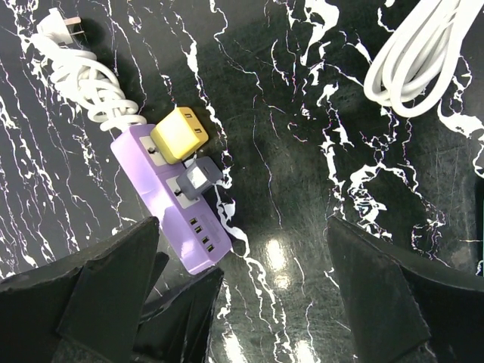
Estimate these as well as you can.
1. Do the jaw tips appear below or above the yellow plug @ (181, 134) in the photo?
below
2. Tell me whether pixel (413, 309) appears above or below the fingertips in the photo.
below
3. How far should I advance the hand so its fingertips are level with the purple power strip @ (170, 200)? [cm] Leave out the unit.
8.9
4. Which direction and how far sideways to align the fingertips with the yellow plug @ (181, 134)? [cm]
left: 5.9
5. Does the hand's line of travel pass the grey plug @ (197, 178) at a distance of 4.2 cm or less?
no
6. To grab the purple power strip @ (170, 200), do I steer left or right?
left
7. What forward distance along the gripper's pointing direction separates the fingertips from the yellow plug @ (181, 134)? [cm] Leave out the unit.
13.9
